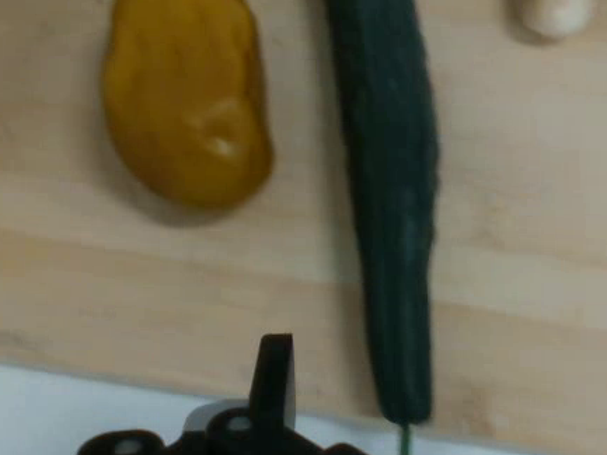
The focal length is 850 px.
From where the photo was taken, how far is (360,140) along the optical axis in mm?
295

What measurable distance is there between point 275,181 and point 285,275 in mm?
38

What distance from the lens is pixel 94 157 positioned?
1.087ft

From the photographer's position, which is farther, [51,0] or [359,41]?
[51,0]

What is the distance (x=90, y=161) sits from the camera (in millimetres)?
330

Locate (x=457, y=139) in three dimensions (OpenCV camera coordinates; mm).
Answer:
(60, -35, 332)

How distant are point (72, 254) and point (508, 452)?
173 mm

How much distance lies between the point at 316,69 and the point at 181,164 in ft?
0.277

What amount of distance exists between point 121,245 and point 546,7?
7.36 inches

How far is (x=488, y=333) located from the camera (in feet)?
0.997

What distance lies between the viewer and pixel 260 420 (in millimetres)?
137

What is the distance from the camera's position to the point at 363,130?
296mm

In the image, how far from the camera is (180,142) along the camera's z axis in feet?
0.932

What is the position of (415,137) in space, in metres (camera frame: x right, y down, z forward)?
(0.038, -0.031, 0.291)

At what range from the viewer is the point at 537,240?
1.038 ft

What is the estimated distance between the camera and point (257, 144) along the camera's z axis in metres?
0.294

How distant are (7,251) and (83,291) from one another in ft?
0.107

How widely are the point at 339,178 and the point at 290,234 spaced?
1.16 inches

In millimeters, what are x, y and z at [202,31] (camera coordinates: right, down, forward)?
(-35, -68, 298)

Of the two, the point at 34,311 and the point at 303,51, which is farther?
the point at 303,51

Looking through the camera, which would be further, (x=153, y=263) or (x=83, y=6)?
(x=83, y=6)
